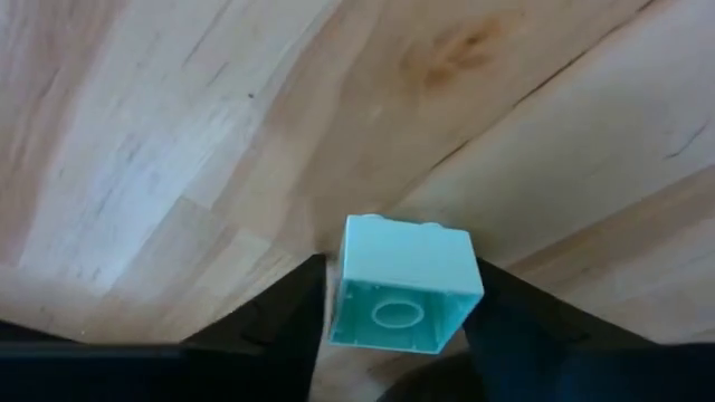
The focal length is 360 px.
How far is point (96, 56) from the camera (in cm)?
6.9
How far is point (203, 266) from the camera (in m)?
0.115
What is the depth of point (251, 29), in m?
0.065
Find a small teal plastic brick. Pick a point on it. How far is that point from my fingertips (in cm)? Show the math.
Where the fingertips would meet: at (394, 267), depth ~ 11.0 cm
Small teal plastic brick: at (410, 289), depth ~ 8.4 cm
Ahead = object depth - fingertip depth = 8.4 - 11.0 = -2.6 cm
Right of the fingertips ~ 0.2 cm
Down from the fingertips ~ 0.1 cm
Total distance = sqrt(ahead**2 + right**2 + down**2) = sqrt((-2.6)**2 + 0.2**2 + 0.1**2) = 2.6 cm
